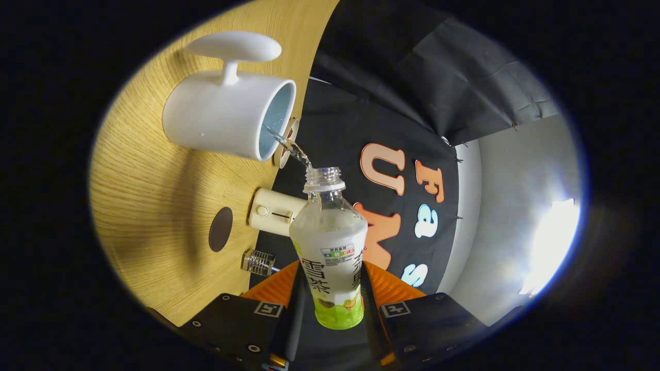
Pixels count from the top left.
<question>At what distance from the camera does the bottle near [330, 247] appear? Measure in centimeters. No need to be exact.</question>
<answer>approximately 9 centimeters</answer>
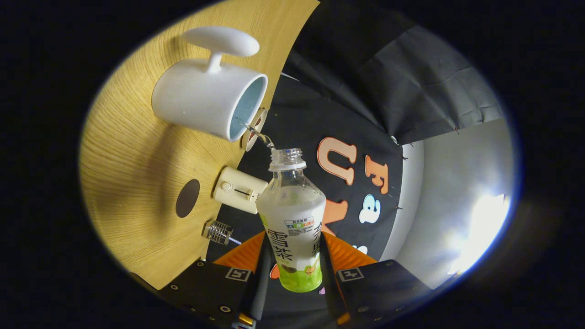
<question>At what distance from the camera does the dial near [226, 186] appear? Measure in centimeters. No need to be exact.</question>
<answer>approximately 38 centimeters</answer>
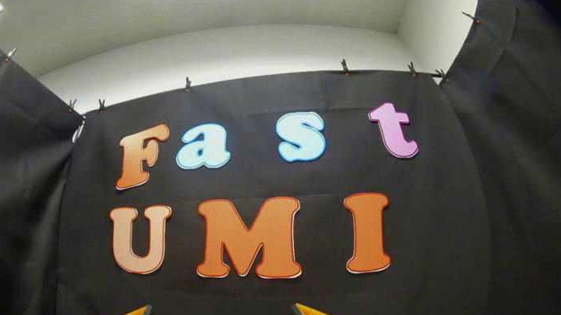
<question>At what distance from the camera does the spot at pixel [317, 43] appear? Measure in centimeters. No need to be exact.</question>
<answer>approximately 221 centimeters</answer>
